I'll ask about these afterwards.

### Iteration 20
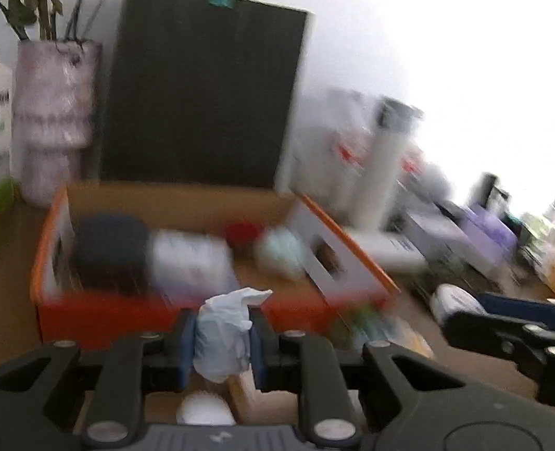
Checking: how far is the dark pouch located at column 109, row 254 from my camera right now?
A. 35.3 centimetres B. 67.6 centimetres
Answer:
A
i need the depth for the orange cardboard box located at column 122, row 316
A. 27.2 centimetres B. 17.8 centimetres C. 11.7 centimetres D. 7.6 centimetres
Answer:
A
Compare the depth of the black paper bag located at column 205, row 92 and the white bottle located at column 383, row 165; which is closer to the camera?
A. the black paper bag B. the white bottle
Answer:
A
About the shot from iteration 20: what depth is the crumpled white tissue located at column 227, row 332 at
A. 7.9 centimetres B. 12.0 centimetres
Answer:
B

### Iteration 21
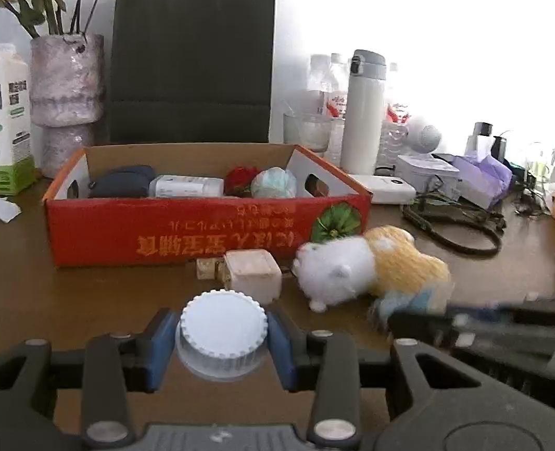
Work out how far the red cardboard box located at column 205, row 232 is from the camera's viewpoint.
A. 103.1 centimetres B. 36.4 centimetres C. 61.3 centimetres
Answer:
B
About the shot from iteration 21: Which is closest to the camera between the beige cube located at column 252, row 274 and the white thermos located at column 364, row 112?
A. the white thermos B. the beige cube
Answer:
B
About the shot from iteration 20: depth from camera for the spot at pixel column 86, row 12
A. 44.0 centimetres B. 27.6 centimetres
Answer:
A
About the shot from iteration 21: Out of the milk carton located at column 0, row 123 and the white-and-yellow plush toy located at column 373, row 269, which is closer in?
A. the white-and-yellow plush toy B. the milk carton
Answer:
A
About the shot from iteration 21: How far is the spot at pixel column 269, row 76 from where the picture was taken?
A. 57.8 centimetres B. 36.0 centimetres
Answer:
A
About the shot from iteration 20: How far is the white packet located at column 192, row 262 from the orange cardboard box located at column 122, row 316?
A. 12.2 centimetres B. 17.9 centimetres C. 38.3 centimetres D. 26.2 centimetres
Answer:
A
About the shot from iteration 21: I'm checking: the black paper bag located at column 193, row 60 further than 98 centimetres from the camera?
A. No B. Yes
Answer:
A
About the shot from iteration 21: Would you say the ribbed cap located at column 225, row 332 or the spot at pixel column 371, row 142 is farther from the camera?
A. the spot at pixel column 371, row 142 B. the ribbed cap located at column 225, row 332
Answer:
A
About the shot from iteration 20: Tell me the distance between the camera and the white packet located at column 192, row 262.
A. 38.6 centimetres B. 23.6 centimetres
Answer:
A
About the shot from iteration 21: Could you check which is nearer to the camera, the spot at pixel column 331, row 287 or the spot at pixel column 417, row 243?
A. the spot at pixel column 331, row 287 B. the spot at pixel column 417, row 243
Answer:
A
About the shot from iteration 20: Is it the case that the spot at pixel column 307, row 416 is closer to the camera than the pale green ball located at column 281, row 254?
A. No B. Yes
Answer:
B
